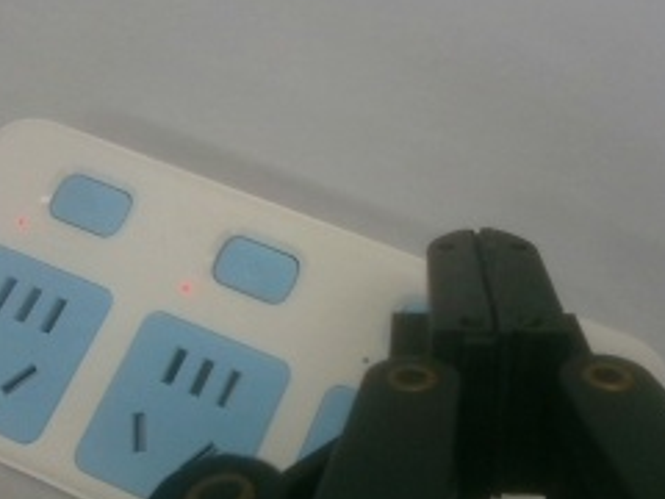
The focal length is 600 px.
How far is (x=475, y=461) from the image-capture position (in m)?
0.080

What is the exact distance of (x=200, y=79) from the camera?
185mm

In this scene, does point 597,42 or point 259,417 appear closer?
point 259,417

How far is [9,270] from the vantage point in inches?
5.62

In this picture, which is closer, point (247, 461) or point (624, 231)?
point (247, 461)

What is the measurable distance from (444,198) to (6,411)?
11.1cm

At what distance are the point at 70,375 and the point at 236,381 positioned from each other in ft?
0.114

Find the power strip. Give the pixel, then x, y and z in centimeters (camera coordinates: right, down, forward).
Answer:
(114, 322), at (-4.5, 1.5, 13.6)

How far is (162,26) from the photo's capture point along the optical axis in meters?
0.192

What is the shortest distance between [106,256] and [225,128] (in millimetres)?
56

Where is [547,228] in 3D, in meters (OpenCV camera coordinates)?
(0.058, -0.006, 0.156)

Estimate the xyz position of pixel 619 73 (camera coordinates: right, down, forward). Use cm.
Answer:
(8.4, -5.2, 16.6)

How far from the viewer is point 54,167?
0.150 metres

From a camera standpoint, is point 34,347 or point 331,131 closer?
point 34,347

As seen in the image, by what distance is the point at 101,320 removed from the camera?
0.136m

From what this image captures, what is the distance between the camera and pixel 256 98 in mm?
180

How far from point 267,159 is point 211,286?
52 millimetres

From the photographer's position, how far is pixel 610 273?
15.1 cm
